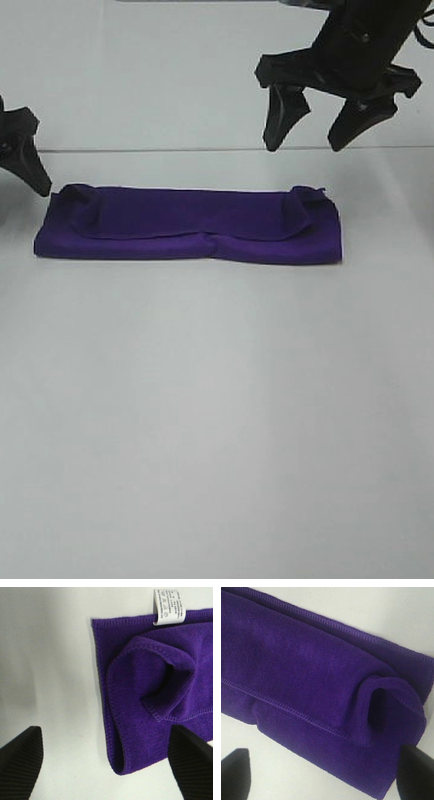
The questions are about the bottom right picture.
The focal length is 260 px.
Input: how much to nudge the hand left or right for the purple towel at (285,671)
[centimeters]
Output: 3.3 centimeters to the left, more or less.
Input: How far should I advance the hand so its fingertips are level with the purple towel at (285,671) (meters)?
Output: That'd be 0.147 meters.
